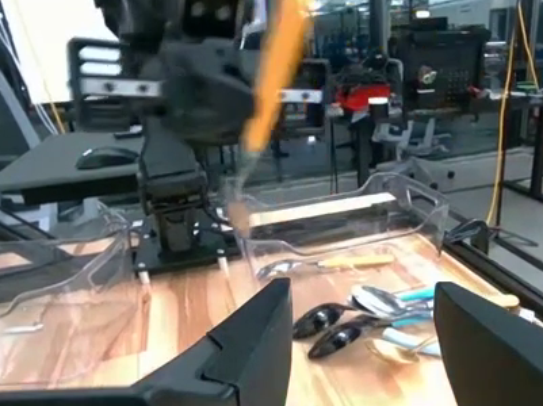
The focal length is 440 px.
The tool-frame vertical offset from the gripper line to the orange handle seen at (x=278, y=68) comes out to 0.050 m up.
The gap between the jaw tips and the gold spoon seen at (x=386, y=351) is about 0.340 m.
In camera coordinates, the orange handle seen at (x=278, y=68) has a depth of 0.238 m.
The left/right gap between the gripper fingers and the orange handle seen at (x=278, y=68) measures 0.041 m to the left.
